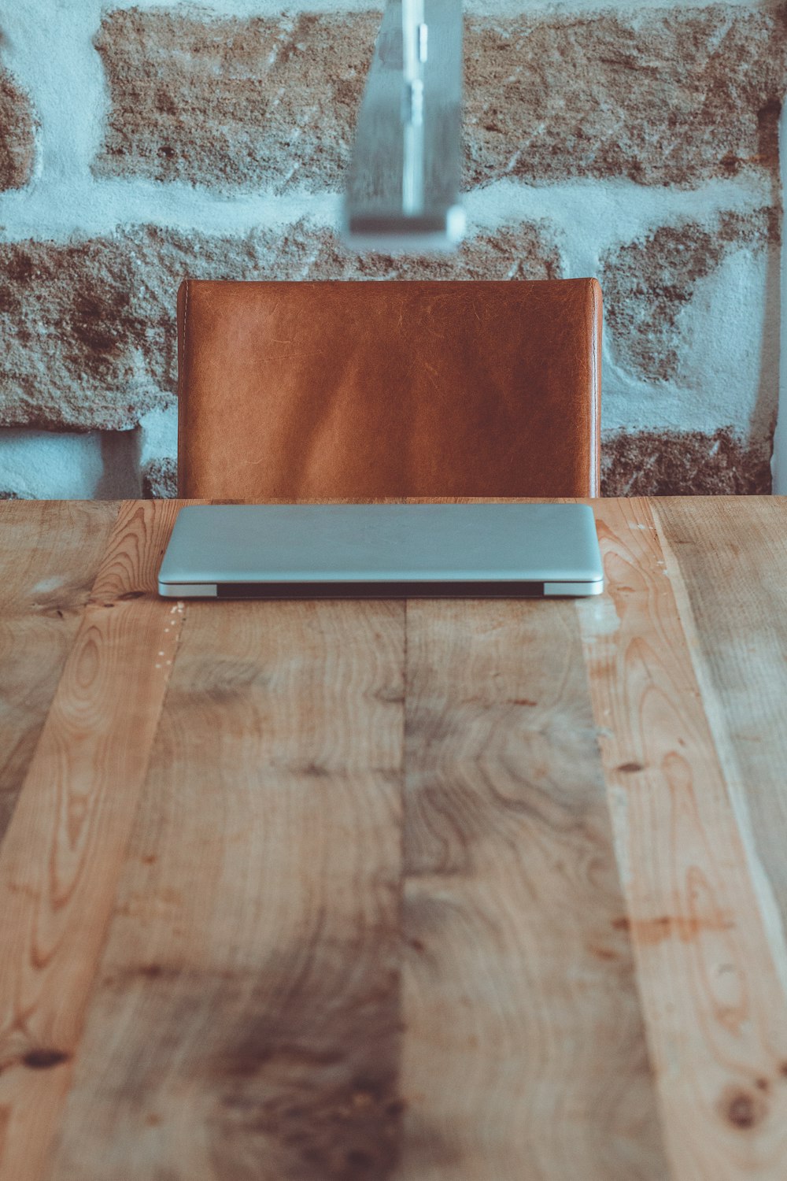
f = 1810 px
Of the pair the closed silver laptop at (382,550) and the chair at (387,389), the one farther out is the chair.
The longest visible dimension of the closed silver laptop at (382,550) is 0.33 metres.
